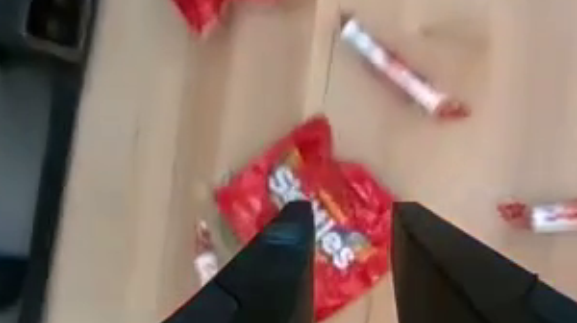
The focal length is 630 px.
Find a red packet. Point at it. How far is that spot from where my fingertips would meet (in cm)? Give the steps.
Where the fingertips would meet: pixel (367, 235), depth ≈ 10.9 cm
Red packet: pixel (299, 172), depth ≈ 30.4 cm
Forward = object depth - fingertip depth = 30.4 - 10.9 = 19.5 cm
Right of the fingertips ≈ -1.4 cm
Down from the fingertips ≈ 0.3 cm
Total distance = √(forward² + right² + down²) = √(19.5² + (-1.4)² + 0.3²) = 19.6 cm
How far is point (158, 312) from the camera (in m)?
0.33
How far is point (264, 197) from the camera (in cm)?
30.9
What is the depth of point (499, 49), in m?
0.29
